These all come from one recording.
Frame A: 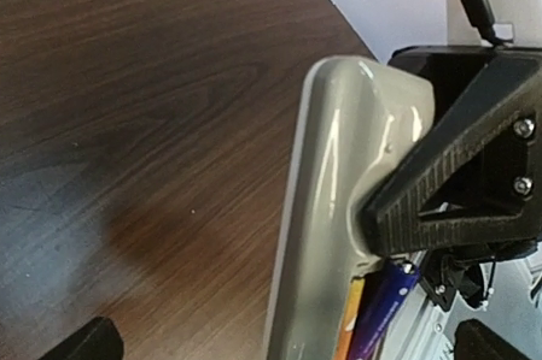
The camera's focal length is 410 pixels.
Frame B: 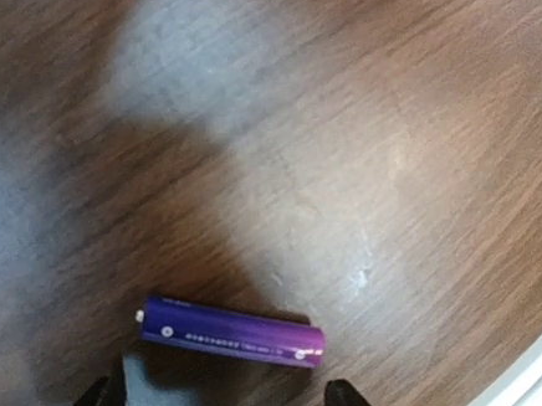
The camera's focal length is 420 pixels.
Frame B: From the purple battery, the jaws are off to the right as seen in the photo.
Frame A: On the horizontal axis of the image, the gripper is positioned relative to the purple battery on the left.
